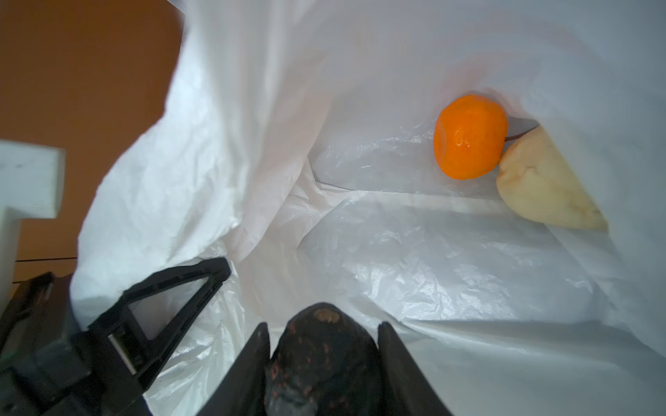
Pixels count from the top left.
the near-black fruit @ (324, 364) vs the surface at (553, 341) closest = the near-black fruit @ (324, 364)
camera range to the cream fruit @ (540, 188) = 0.151 metres
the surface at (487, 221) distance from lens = 0.207 metres
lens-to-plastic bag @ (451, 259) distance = 0.218 metres
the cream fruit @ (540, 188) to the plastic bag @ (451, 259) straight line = 0.091 metres
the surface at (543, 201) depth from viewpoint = 0.154 metres
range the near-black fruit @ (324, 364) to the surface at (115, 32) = 0.736 metres
